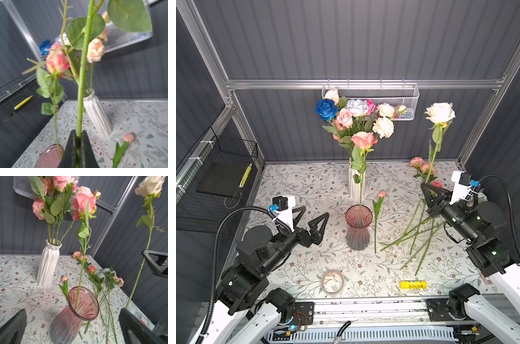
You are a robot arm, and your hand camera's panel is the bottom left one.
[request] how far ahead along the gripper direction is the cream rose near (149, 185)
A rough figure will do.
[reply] 31 cm
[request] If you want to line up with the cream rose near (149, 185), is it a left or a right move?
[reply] right
